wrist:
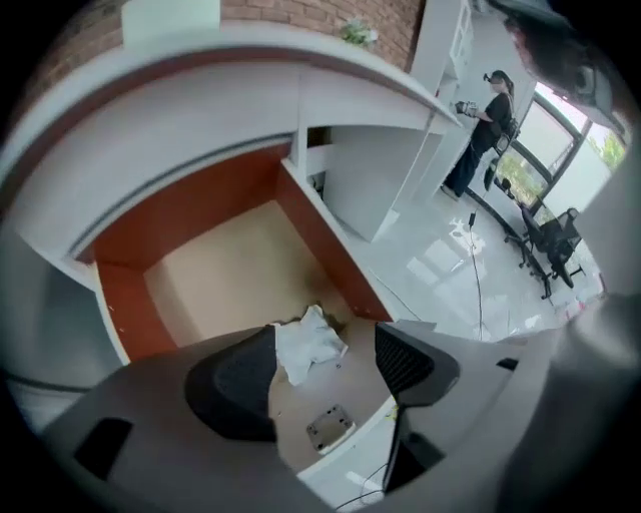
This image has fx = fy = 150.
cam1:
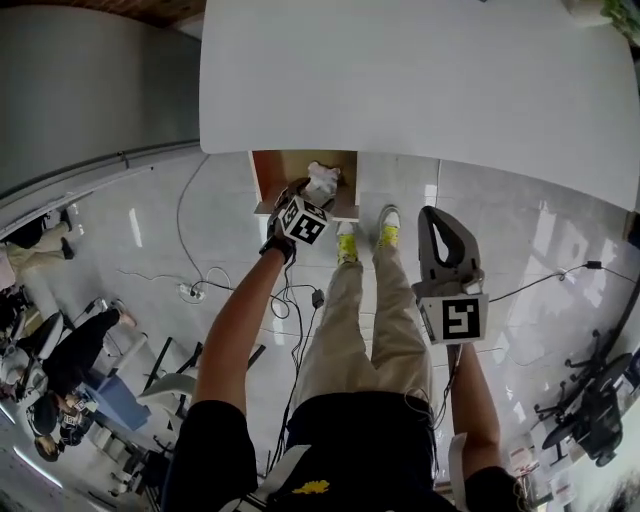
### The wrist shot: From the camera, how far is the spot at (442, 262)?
0.703 m

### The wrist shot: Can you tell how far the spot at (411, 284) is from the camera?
0.642 m

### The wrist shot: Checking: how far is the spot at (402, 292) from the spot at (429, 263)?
0.246 m

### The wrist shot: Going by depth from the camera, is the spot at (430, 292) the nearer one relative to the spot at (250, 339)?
no

